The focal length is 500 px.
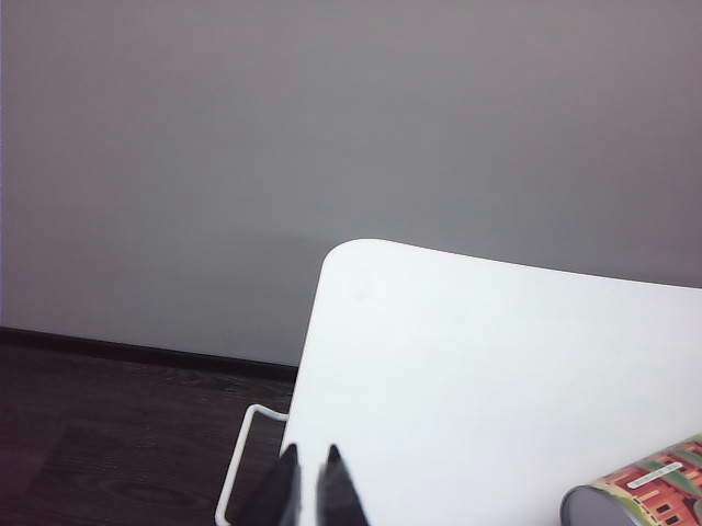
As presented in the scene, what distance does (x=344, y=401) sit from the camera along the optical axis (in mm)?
343

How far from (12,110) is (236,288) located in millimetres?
479

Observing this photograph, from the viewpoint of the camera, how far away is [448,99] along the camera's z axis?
70.2 centimetres

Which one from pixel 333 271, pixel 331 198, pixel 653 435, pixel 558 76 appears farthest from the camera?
pixel 331 198

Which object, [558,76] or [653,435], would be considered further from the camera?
[558,76]

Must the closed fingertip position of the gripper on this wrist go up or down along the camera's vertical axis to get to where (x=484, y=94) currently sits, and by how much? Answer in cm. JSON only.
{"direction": "up", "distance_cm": 27.3}

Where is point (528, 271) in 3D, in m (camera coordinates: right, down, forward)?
(0.159, 0.007, 0.472)

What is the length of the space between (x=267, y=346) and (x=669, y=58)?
89.4 centimetres

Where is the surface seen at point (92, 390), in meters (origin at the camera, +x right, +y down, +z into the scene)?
(-0.624, 0.295, 1.167)

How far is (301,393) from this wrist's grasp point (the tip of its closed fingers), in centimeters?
25.8

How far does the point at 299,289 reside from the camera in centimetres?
99.2

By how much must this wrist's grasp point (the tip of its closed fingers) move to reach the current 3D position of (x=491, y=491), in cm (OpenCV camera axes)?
(8.8, 9.9, 20.6)

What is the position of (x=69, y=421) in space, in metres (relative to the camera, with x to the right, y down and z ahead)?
(-0.642, 0.347, 1.104)

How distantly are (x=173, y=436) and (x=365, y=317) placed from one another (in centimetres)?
86.2

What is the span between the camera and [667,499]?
0.23 metres

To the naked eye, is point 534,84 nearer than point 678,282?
Yes

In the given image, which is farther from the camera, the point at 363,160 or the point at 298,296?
the point at 298,296

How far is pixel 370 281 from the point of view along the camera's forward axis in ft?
1.46

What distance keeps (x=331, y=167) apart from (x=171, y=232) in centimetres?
35.2

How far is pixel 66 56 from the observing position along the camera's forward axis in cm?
73.9

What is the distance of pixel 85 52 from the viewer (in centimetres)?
73.2

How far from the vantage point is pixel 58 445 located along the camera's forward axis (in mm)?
1060

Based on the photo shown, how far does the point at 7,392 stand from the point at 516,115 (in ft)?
4.06

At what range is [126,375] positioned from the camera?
3.948 feet

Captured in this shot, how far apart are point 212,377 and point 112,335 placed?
0.25 m

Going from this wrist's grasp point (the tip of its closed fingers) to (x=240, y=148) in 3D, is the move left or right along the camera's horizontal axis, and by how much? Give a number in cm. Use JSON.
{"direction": "left", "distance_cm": 18.2}

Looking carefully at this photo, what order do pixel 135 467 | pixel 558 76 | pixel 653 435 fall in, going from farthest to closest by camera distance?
pixel 135 467
pixel 558 76
pixel 653 435
